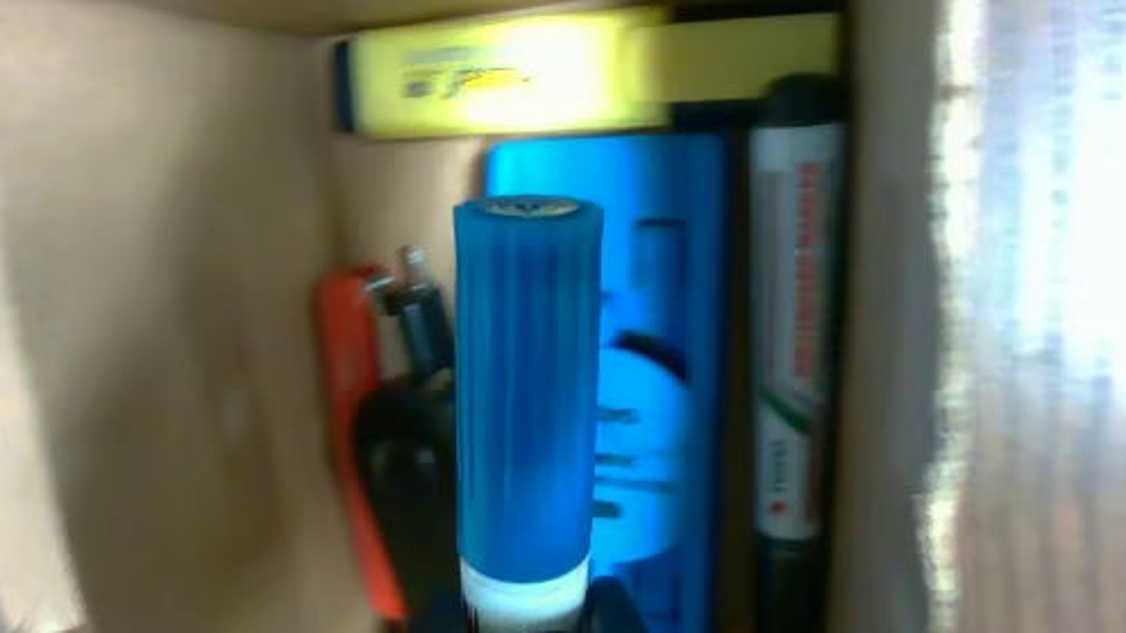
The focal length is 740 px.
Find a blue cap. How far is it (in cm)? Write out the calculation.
Location: (527, 237)
Edges: (457, 389), (595, 389)
Size in the image = 595 − 457 = 138 px
Physical size ≈ 1.4 cm
Depth = focal length × physical size ÷ size in the image = 740 × 1.4 ÷ 138 = 7.5 cm
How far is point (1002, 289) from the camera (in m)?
0.159
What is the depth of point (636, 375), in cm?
16.2
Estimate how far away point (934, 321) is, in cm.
7.4
